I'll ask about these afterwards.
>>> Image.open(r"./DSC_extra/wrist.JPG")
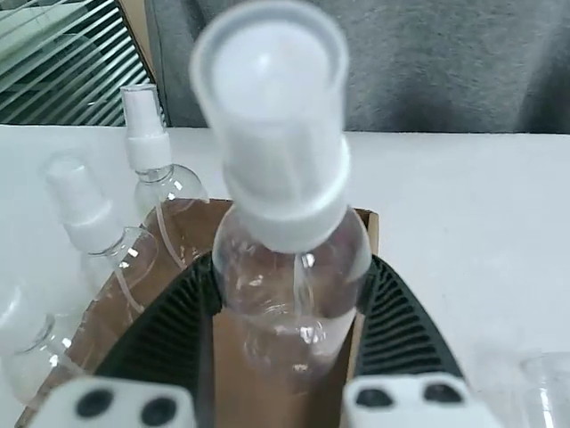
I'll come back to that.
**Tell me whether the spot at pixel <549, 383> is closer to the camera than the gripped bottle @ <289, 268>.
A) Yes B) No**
B)

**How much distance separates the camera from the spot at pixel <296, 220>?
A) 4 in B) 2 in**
A)

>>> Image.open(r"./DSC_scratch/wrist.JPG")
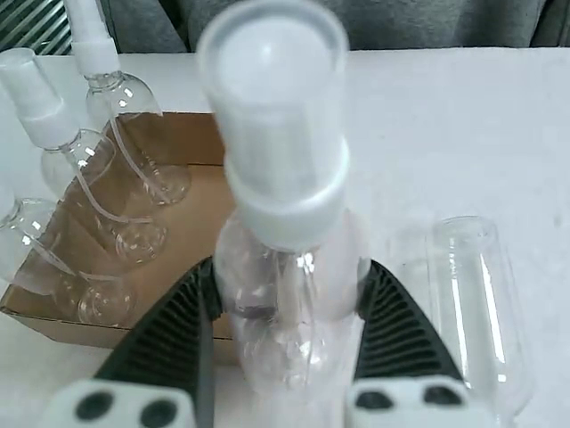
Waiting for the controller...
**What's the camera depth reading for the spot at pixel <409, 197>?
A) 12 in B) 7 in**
A)

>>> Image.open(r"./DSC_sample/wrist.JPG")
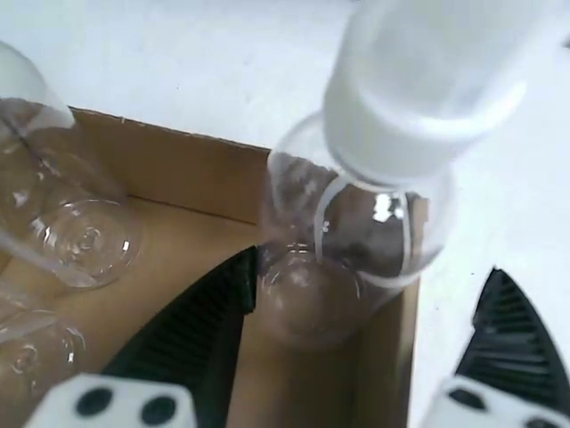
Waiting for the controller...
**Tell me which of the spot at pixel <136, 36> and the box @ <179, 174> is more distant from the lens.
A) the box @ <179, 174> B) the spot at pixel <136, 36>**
B)

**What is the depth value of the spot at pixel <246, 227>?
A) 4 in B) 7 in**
B)

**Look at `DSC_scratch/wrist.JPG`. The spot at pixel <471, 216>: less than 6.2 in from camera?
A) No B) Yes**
A)

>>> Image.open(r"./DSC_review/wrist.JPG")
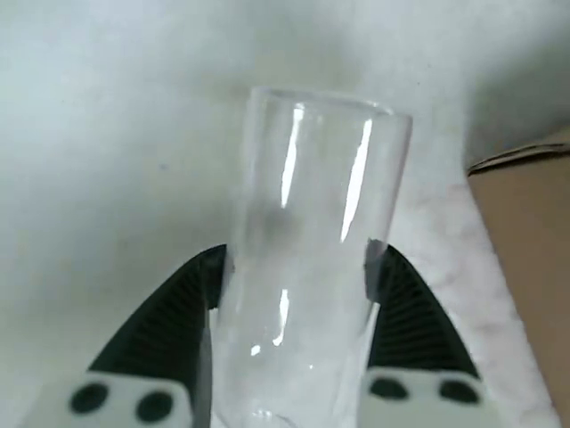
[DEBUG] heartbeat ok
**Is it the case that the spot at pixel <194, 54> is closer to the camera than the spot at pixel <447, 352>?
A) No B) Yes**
A)

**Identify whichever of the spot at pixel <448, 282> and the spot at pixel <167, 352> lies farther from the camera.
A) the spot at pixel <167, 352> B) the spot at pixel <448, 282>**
B)

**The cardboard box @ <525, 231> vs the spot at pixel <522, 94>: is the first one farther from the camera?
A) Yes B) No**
B)

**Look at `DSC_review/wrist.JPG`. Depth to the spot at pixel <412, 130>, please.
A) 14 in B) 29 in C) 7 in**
C)

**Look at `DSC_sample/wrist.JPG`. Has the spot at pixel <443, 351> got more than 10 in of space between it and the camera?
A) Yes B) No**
B)

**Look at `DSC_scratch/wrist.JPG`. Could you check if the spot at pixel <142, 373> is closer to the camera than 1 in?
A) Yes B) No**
B)

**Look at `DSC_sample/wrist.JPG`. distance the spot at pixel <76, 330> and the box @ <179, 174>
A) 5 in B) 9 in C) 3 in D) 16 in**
C)

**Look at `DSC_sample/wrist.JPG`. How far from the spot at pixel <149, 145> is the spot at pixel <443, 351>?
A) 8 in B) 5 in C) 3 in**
B)

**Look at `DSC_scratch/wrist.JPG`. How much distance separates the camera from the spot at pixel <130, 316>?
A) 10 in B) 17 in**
A)

